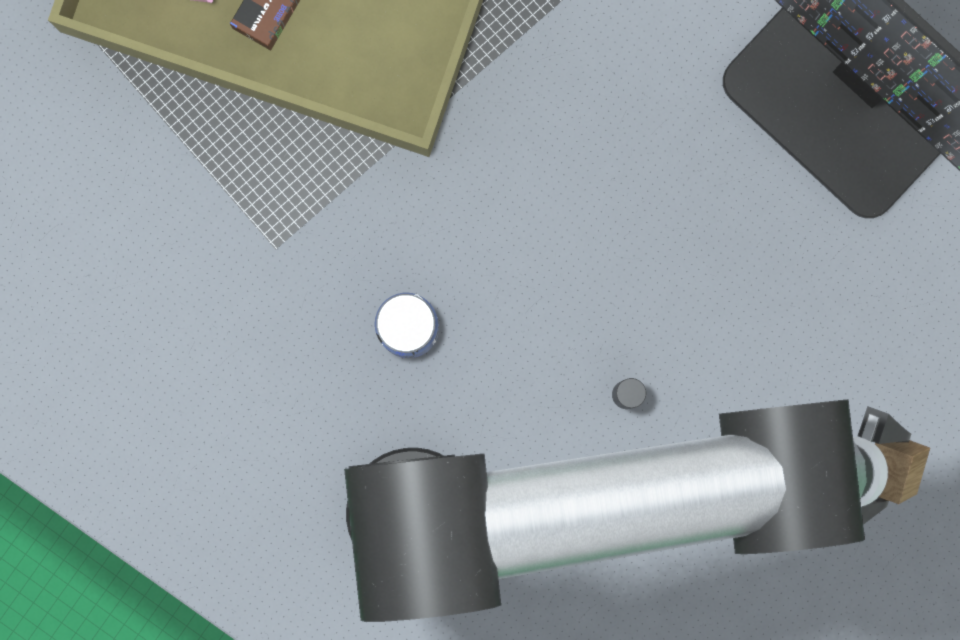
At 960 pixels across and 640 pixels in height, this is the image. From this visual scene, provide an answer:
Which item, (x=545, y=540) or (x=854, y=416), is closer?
(x=545, y=540)

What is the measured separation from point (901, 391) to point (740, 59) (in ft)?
1.233

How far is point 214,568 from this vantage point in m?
2.648

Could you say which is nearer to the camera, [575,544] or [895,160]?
[575,544]

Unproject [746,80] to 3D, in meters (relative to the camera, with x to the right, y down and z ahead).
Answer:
(0.272, -0.244, 2.661)

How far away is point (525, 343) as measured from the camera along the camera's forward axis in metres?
2.658

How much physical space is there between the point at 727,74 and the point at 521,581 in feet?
1.827

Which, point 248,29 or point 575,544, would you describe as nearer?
point 575,544

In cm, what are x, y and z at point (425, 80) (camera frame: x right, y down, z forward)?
(-5.6, -24.5, 266.8)

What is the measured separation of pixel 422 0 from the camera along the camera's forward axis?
105.20 inches

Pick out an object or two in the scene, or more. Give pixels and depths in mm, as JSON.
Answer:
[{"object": "cylinder", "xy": [629, 393], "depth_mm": 2568}]

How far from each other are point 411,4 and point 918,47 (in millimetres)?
611

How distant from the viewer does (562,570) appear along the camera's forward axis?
2.647 m

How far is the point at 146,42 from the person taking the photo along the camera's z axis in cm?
267.0

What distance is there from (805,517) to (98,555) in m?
1.612

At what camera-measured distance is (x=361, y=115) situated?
266.6 cm

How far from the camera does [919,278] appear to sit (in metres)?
2.661

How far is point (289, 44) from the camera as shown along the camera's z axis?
2670 mm
